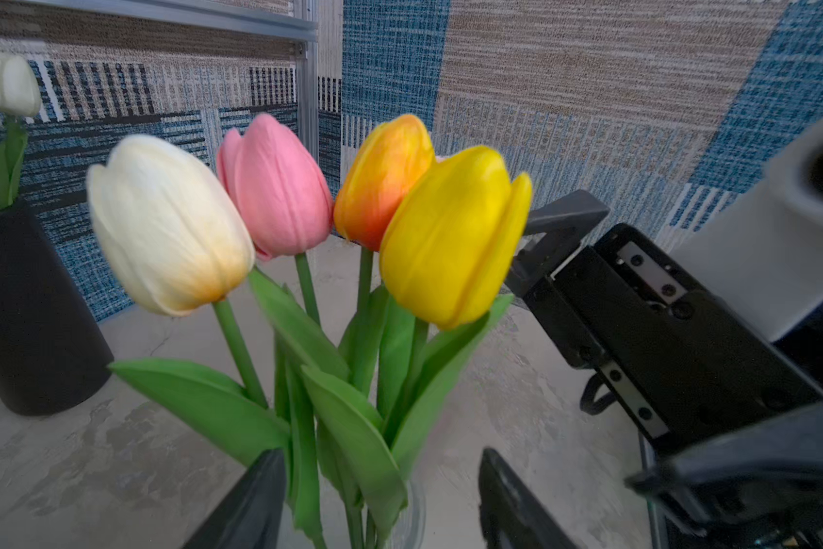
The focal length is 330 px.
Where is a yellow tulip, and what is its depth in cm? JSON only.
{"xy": [456, 227], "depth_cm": 8.9}
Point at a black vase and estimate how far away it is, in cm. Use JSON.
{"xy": [13, 298], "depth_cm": 30.3}
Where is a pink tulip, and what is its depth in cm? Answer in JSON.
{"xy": [268, 171], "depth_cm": 10.2}
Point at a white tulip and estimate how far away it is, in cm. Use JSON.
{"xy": [171, 232], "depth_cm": 8.2}
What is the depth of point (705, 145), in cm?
44.3
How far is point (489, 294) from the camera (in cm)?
10.0
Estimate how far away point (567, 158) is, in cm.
53.1
